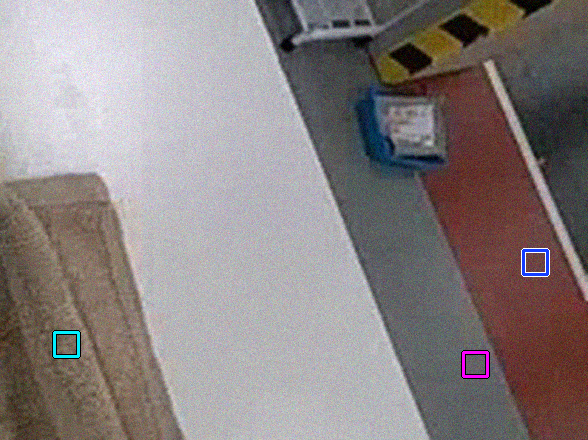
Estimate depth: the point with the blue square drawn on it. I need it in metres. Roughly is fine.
2.5 m
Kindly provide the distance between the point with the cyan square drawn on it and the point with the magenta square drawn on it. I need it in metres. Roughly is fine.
1.9 m
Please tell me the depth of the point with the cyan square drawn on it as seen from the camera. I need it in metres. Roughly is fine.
0.2 m
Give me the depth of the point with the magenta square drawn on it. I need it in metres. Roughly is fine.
2.0 m
